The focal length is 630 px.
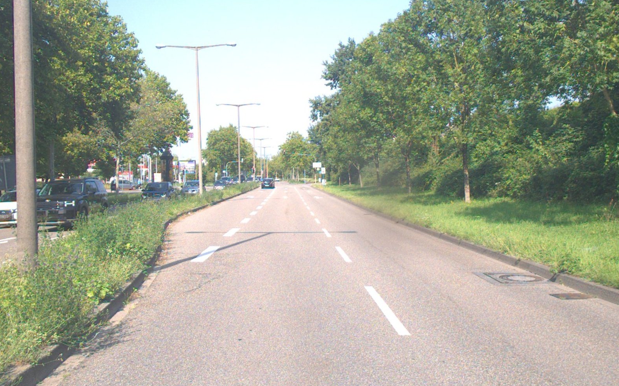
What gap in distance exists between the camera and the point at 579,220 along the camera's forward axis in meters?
17.5

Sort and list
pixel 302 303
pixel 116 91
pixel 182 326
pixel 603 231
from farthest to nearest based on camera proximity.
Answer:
pixel 116 91, pixel 603 231, pixel 302 303, pixel 182 326

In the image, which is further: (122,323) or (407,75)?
(407,75)

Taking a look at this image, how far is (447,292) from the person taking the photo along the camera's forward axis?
882 cm

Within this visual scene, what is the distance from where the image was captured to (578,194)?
75.7 feet

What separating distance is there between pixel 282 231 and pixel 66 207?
25.3ft

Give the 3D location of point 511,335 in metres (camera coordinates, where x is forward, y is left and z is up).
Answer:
(6.34, -2.03, -1.37)

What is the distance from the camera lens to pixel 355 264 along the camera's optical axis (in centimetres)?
1184

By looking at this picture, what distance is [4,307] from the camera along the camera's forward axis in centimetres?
557

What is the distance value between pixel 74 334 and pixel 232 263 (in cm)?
663

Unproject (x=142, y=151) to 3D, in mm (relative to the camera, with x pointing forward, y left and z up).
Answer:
(66980, 17739, 4254)

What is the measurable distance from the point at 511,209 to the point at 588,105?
5.98 metres

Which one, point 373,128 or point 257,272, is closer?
point 257,272

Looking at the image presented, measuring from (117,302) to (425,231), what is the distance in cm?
1371

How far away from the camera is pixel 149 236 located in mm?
12412

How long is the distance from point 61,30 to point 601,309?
1057 inches

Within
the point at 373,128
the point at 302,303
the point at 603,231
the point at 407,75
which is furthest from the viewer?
the point at 373,128

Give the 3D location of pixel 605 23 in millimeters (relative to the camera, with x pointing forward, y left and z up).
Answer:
(13745, -6503, 3568)

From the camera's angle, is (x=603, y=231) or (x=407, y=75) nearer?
(x=603, y=231)

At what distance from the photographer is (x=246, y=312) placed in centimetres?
741

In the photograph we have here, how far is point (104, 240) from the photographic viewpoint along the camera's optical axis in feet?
30.3

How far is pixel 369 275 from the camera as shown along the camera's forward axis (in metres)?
10.6

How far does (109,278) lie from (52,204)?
49.9 ft
